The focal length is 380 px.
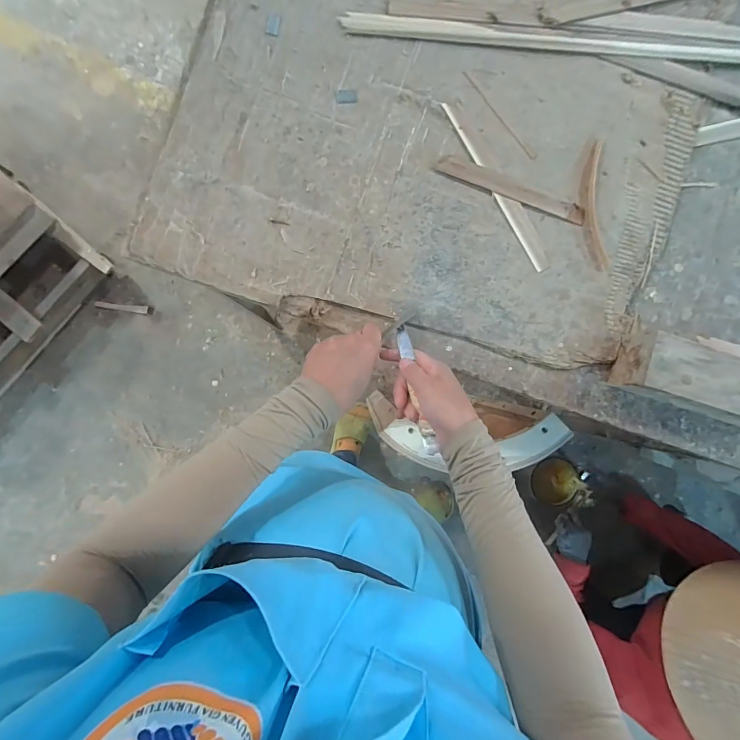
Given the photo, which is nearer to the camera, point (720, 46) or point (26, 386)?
point (720, 46)

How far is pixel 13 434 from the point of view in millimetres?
1271

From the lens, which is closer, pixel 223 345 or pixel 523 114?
pixel 523 114

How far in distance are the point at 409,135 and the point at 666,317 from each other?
0.400 metres

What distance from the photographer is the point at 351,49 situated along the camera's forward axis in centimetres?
46.2

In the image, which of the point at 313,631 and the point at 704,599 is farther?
the point at 704,599

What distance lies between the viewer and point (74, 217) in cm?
131.4

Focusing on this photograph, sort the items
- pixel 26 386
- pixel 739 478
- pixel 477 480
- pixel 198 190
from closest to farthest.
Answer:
pixel 477 480, pixel 198 190, pixel 739 478, pixel 26 386

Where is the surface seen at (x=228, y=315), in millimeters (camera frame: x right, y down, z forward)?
(-481, -183, 1282)

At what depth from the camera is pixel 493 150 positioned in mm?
469

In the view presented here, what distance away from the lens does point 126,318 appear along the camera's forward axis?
4.111 feet

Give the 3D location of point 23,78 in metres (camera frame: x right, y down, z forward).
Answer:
(-1.152, -0.968, 1.257)

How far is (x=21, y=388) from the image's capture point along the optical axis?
1.231 meters

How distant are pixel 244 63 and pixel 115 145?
124.0 centimetres

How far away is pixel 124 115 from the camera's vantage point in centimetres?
134.1

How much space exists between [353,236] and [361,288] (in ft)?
0.209

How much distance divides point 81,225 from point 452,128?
1412 millimetres

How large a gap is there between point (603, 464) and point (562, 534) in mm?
505

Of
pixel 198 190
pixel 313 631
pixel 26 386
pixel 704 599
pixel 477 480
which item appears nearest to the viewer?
pixel 313 631

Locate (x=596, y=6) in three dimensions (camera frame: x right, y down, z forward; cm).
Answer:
(28.0, -44.9, 46.7)

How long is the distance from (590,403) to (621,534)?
1.187m

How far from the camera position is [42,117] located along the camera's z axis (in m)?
1.281

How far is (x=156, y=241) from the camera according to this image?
17.35 inches
